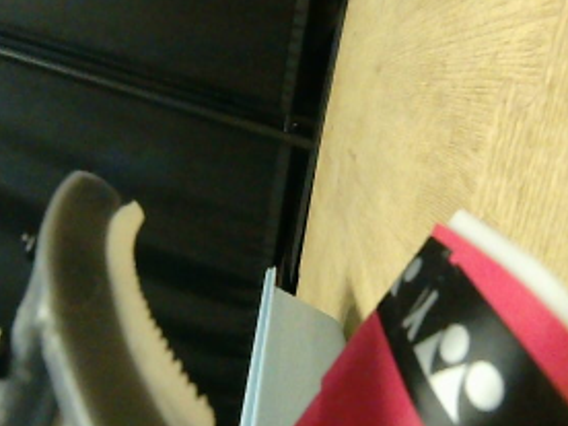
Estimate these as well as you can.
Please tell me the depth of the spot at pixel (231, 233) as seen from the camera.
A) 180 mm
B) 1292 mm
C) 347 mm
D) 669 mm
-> D) 669 mm
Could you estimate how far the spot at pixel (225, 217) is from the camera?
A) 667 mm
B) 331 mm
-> A) 667 mm
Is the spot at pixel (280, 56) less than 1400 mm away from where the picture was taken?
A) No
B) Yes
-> B) Yes
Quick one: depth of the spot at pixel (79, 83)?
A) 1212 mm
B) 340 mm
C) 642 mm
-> C) 642 mm
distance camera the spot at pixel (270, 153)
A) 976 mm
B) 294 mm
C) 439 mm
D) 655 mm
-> D) 655 mm
